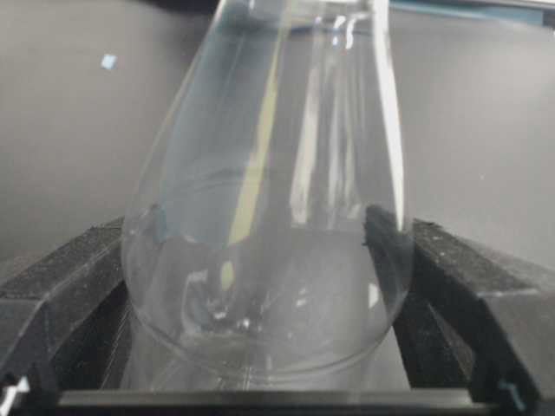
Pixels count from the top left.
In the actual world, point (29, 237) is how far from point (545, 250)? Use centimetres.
16.6 centimetres.
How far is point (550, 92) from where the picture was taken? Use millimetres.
227 millimetres.
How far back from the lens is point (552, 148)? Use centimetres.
20.8 centimetres.
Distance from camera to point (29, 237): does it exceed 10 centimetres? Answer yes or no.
Yes.
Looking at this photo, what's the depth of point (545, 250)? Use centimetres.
18.1 centimetres.
